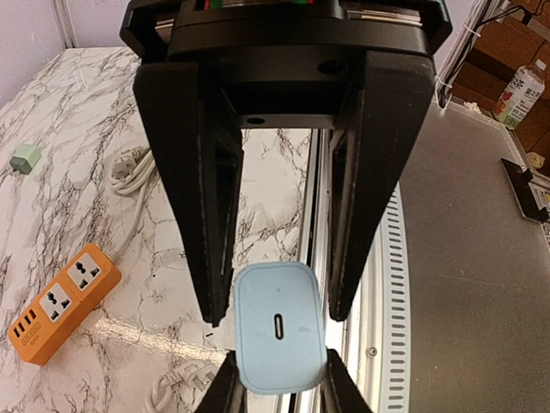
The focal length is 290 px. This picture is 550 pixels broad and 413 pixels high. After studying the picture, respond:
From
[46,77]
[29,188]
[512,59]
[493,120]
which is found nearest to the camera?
[29,188]

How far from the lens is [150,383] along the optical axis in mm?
240

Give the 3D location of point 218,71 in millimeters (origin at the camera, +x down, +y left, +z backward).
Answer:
(-40, 18, -75)

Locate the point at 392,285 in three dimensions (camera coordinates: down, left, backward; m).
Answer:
(0.091, -0.139, -0.336)

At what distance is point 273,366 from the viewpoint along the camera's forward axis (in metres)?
0.078

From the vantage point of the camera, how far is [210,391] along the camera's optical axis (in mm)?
67

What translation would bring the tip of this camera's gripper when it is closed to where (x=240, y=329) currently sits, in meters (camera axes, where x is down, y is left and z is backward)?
(-0.017, 0.013, 0.010)

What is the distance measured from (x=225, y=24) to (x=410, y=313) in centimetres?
35.4

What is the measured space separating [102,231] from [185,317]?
6.11 inches

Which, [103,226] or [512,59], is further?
[512,59]

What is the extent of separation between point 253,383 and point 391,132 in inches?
3.13

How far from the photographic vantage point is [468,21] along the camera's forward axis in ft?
1.485

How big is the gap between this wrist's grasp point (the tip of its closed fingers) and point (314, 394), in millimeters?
214

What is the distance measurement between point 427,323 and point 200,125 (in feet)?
1.168

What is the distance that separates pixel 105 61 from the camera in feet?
1.764

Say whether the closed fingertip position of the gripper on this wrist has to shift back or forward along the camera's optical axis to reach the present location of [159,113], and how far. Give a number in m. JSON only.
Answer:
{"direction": "back", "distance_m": 0.025}

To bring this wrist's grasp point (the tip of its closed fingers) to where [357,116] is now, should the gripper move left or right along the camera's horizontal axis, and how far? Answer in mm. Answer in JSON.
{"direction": "right", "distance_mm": 18}

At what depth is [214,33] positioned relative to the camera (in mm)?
64

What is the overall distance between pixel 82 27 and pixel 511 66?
2.350m

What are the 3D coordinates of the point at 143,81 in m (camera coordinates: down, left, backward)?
(-0.034, 0.036, -0.065)

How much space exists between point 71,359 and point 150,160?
0.901 ft

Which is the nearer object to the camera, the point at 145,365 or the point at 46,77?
the point at 145,365

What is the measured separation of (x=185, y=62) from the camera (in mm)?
65

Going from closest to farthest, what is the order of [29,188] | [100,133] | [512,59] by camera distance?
[29,188]
[100,133]
[512,59]

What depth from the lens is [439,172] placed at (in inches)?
18.21

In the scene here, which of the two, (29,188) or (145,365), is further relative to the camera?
(29,188)

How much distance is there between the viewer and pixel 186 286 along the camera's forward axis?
304mm
